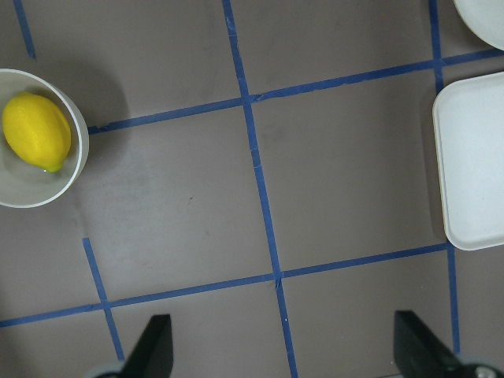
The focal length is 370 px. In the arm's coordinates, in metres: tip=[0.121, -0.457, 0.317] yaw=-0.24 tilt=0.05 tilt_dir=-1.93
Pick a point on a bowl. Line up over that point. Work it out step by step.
Bowl: pixel (27, 187)
Spot straight below the gripper: (264, 194)
Gap right in the picture ≈ -0.296 m
Gap up in the picture ≈ 0.021 m
Picture right, in the arm's axes = (cos(yaw), sin(yaw)) = (cos(-0.24), sin(-0.24)) = (0.971, -0.238)
Picture up, in the arm's axes = (-sin(yaw), cos(yaw)) = (0.238, 0.971)
Move = gap right × picture right + gap up × picture up = -0.296 × (0.971, -0.238) + 0.021 × (0.238, 0.971) = (-0.282, 0.091) m
New position = tip + move = (0.121, -0.457) + (-0.282, 0.091) = (-0.161, -0.366) m
Distance to move = √((-0.282)² + 0.091²) = 0.296 m
Lined up before the move (within 0.02 m)? 0.296 ≥ 0.02, so no
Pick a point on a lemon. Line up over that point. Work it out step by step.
Lemon: pixel (35, 125)
Spot straight below the gripper: (264, 194)
Gap right in the picture ≈ -0.254 m
Gap up in the picture ≈ 0.094 m
Picture right, in the arm's axes = (cos(yaw), sin(yaw)) = (cos(-0.24), sin(-0.24)) = (0.971, -0.238)
Picture up, in the arm's axes = (-sin(yaw), cos(yaw)) = (0.238, 0.971)
Move = gap right × picture right + gap up × picture up = -0.254 × (0.971, -0.238) + 0.094 × (0.238, 0.971) = (-0.224, 0.152) m
New position = tip + move = (0.121, -0.457) + (-0.224, 0.152) = (-0.103, -0.305) m
Distance to move = √((-0.224)² + 0.152²) = 0.271 m
Lined up before the move (within 0.02 m)? 0.271 ≥ 0.02, so no
